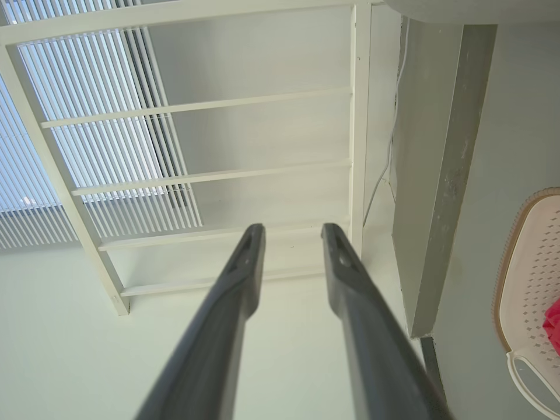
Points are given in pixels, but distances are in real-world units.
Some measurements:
A straight line from pixel [536, 335] to pixel [304, 128] would be 81.8 centimetres long.
A straight line from pixel [471, 378] to pixel [231, 24] would be 123.2 centimetres long.
A straight line from pixel [559, 100] to pixel [195, 85] would be 90.8 centimetres long.
Pixel [520, 234] is at a depth of 38.3 centimetres.
